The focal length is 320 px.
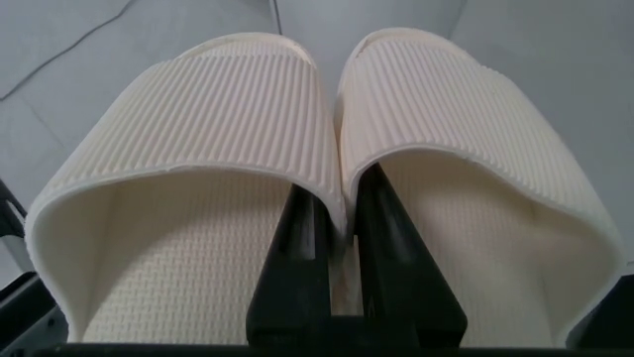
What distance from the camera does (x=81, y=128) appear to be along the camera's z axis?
31.44 inches

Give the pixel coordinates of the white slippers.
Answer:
(238,129)

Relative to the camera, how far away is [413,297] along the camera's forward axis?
0.070 metres

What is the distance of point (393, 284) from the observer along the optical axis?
73mm

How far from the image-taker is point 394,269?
77mm

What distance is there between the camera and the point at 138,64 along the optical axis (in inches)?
33.86

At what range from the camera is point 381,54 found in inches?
5.37
